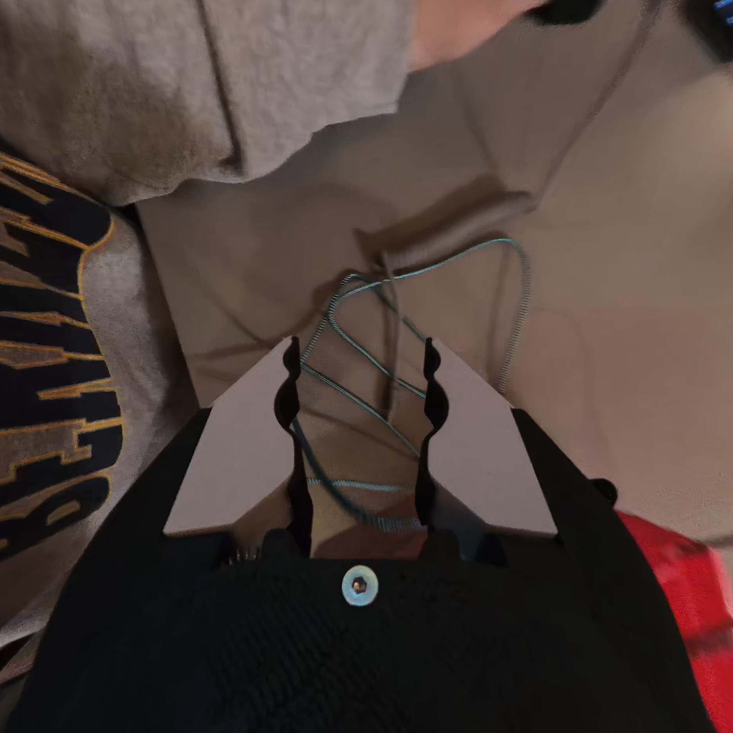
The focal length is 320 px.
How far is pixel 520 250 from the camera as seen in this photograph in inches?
11.06

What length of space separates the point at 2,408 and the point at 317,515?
0.683 ft

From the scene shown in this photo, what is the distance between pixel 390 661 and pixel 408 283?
250 millimetres

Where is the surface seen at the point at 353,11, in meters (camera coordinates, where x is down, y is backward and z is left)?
(-0.193, -0.171, 0.007)

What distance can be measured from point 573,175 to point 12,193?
1.350 feet

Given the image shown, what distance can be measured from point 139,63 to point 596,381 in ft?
1.352

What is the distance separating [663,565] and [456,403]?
0.232 metres

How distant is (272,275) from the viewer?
0.244 meters

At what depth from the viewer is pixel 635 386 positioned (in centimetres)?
31.6

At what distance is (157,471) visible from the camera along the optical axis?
73 mm

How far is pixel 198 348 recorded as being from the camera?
238mm

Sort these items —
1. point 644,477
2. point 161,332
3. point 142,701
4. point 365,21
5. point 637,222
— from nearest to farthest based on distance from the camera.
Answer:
point 142,701 → point 365,21 → point 161,332 → point 637,222 → point 644,477

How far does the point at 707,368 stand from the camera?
330 mm

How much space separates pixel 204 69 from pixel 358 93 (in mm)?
91

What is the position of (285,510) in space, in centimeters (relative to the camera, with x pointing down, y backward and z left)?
(3.2, -7.1, 1.8)

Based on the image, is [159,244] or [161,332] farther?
[161,332]

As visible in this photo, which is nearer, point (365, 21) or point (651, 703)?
point (651, 703)

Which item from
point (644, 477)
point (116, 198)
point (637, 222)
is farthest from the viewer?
point (644, 477)

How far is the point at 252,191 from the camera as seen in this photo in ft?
0.776

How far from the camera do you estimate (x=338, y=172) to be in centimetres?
24.7

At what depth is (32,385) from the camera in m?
0.177

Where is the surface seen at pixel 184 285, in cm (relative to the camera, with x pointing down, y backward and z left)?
(-6.0, -23.3, 13.5)

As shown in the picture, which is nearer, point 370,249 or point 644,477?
point 370,249
